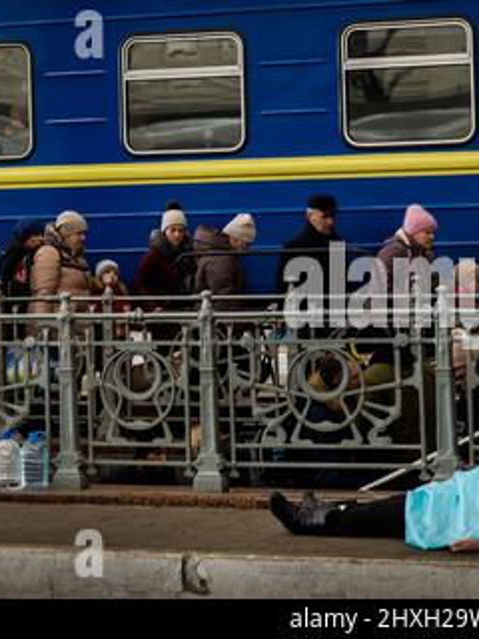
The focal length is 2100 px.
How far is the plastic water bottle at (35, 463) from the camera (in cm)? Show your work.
Opposite edges: (34, 430), (36, 489)
Physical span ≈ 36.1 cm
Apparent span = √((36 − 34)² + (489 − 430)²) = 59 px
Depth = focal length × physical span ÷ apparent span = 2100 × 36.1 ÷ 59 = 1284.9 cm
